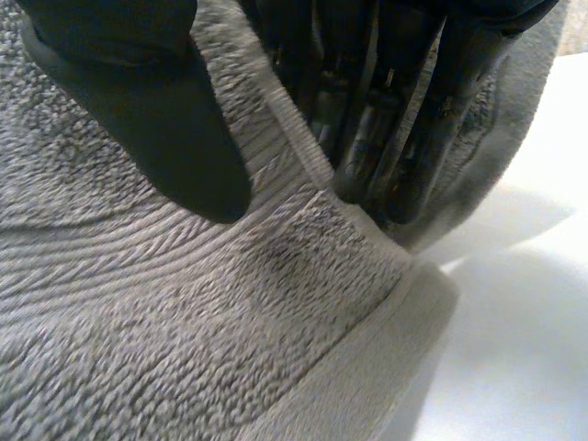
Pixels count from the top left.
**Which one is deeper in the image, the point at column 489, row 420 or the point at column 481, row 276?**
The point at column 481, row 276, I'd say.

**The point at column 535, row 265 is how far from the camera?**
Estimated at 0.305 m.

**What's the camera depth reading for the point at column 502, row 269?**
0.315 m from the camera.

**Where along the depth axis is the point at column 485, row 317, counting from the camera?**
Depth: 0.288 m.

